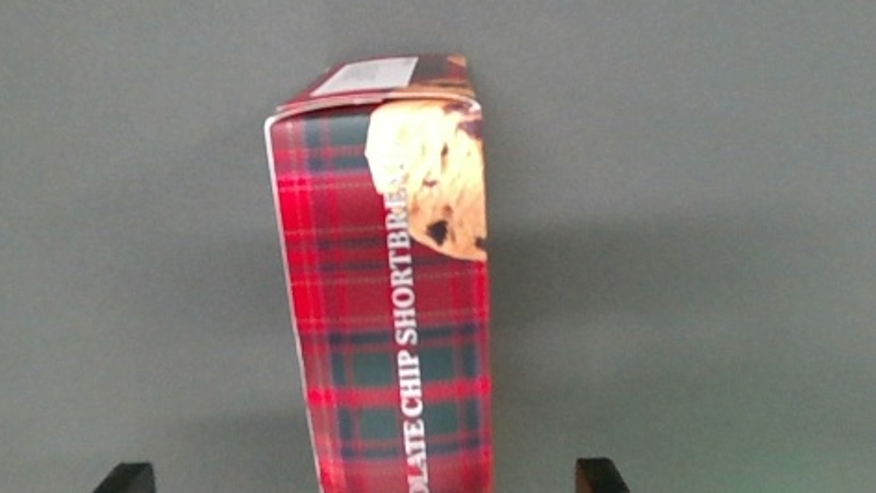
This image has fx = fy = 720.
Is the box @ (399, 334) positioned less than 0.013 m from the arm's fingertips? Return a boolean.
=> false
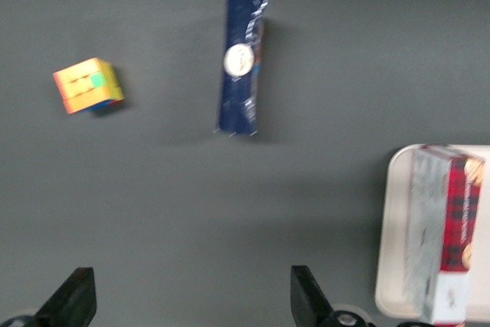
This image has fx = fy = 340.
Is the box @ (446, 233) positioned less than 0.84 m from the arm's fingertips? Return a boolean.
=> true
